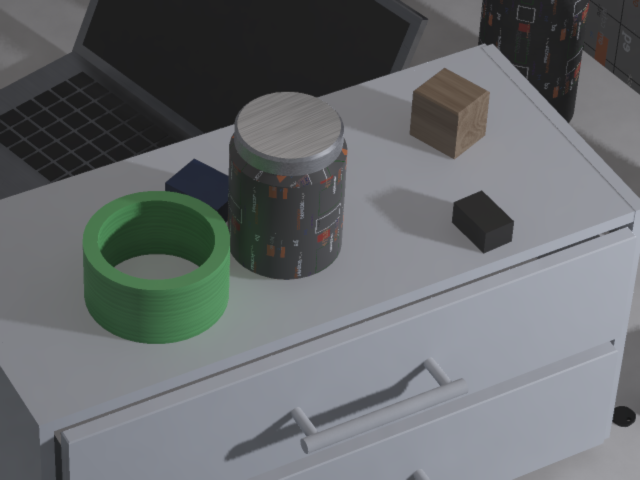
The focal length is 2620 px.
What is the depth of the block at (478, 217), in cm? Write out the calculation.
Real size ~ 4.3 cm
Opposite edges: (460, 199), (505, 243)
Apparent size = sqrt((505 - 460)**2 + (243 - 199)**2) = 63 px
Distance = focal length * real size / apparent size = 2620 * 4.3 / 63 = 178.8 cm
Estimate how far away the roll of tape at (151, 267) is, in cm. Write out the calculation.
Real size ~ 9.4 cm
Opposite edges: (83, 267), (229, 267)
Apparent size = 229 - 83 = 146 px
Distance = focal length * real size / apparent size = 2620 * 9.4 / 146 = 168.7 cm
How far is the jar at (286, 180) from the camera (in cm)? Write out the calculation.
Real size ~ 12.4 cm
Opposite edges: (284, 279), (289, 92)
Apparent size = sqrt((289 - 284)**2 + (279 - 92)**2) = 187 px
Distance = focal length * real size / apparent size = 2620 * 12.4 / 187 = 173.7 cm
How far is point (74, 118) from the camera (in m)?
2.19
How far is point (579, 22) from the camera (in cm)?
215.7
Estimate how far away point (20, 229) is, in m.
1.77
